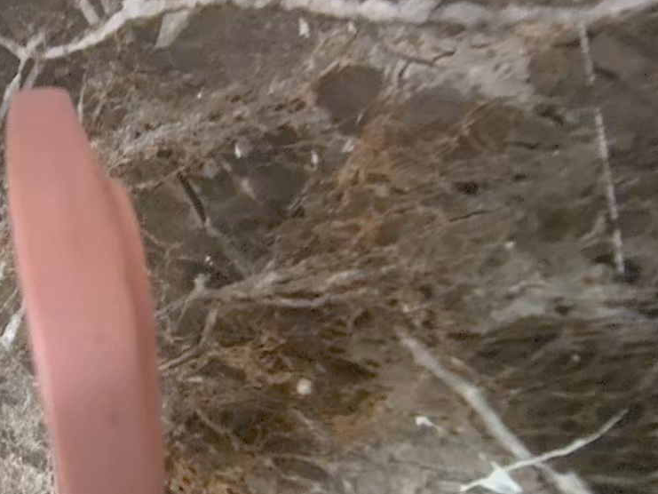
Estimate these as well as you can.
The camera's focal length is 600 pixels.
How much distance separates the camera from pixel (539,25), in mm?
Depth: 152mm.
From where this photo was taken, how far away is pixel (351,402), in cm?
Close to 15.5cm.
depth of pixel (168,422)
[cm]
That's 16.8cm.
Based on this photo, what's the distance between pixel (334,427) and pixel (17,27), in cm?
My estimate is 16.5cm.
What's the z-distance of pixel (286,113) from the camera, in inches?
Its depth is about 6.5in.
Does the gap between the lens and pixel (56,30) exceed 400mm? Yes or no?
no
